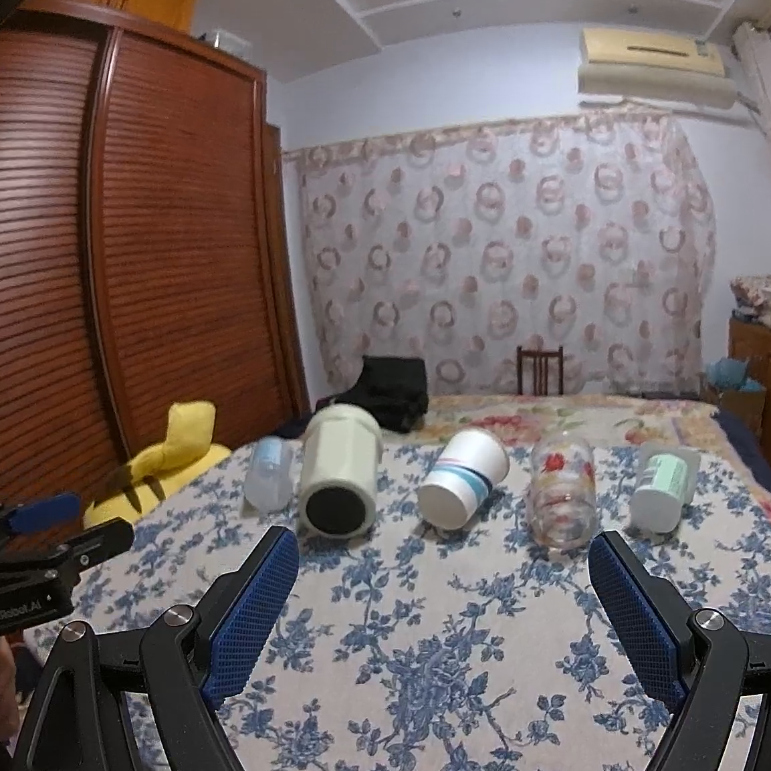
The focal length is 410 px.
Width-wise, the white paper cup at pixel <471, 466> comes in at 56 millimetres.
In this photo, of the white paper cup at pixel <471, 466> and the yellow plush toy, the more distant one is the yellow plush toy.
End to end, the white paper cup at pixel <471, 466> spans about 103 millimetres.
